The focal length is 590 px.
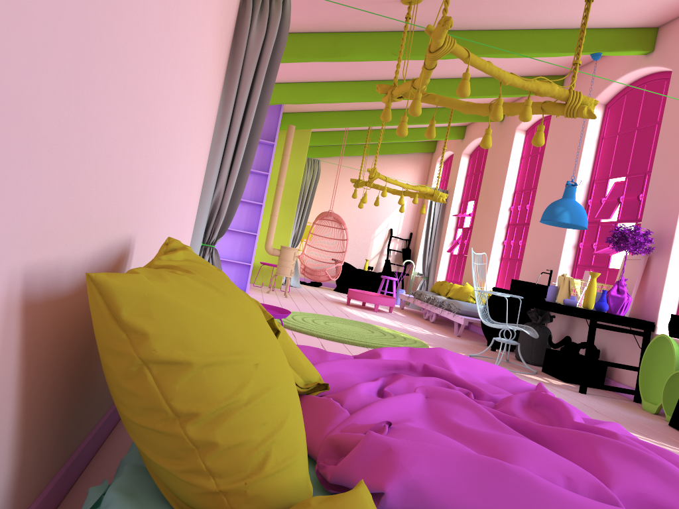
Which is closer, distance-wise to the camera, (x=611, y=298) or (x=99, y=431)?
(x=99, y=431)

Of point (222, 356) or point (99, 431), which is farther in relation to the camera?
point (99, 431)

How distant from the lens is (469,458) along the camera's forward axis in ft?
5.23

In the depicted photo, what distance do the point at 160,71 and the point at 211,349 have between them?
3.89 ft

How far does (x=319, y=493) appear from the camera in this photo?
1.62m

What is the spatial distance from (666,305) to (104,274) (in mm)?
6016

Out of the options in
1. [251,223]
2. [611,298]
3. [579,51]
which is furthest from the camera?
[251,223]

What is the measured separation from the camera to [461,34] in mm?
6387

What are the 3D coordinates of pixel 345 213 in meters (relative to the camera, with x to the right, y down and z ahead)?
(0.16, -1.18, 14.65)

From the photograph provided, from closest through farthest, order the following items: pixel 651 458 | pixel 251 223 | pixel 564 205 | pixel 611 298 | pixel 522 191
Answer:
pixel 651 458 < pixel 611 298 < pixel 564 205 < pixel 251 223 < pixel 522 191

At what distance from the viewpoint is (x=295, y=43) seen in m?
6.13

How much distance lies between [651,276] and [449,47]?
355 centimetres

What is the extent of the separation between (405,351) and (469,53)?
234cm

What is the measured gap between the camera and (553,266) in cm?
802

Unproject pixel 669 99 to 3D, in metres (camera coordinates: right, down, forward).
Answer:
(3.54, -1.74, 6.31)

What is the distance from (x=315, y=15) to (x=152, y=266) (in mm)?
4781

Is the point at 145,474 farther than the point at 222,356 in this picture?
Yes

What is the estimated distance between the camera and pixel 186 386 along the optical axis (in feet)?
4.07

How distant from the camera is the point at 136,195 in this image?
6.71ft

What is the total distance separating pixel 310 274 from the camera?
10.6 meters

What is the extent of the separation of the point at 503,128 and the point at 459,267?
9.82 feet

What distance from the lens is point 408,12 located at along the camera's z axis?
544cm

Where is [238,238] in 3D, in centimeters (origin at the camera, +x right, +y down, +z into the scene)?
(-157, -36, 914)
